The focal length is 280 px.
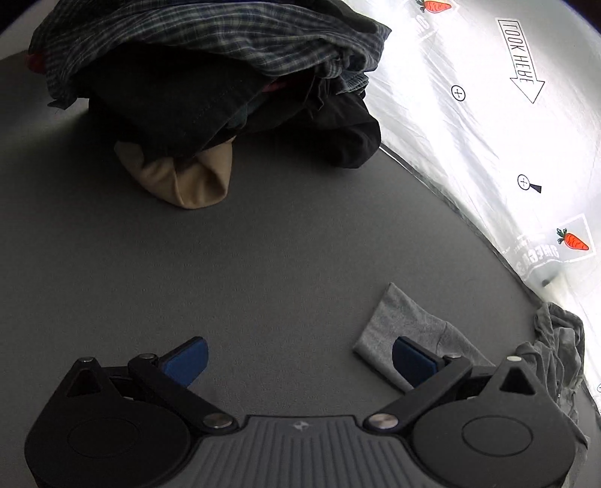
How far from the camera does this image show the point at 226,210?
24.8cm

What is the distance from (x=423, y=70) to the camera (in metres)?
0.359

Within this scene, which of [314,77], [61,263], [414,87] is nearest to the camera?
[61,263]

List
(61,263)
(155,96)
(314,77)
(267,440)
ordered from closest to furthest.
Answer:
1. (267,440)
2. (155,96)
3. (61,263)
4. (314,77)

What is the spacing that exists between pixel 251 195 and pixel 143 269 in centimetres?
13.4

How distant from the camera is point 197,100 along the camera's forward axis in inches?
5.77

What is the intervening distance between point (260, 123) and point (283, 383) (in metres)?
0.233

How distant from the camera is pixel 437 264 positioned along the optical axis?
340mm

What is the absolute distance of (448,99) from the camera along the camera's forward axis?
36.4cm

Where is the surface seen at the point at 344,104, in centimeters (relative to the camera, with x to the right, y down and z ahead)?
(5.4, -20.3, 29.7)

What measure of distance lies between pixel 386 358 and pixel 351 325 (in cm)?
4.3

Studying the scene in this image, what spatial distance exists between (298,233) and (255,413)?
169 mm

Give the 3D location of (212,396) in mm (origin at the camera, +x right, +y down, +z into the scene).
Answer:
(-55, 78, 155)

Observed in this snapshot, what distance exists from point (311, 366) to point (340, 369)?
0.080ft

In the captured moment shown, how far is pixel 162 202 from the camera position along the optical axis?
22.4cm

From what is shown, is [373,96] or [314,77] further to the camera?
[373,96]

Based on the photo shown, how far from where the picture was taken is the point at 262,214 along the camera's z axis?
0.862 feet

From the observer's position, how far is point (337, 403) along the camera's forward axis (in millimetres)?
185

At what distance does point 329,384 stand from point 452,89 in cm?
48.3

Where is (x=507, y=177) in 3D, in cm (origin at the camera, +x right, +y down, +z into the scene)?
(36.0, -16.1, 36.6)

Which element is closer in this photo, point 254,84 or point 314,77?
point 254,84

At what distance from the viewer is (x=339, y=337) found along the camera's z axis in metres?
0.220

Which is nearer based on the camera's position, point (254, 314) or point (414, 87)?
point (254, 314)
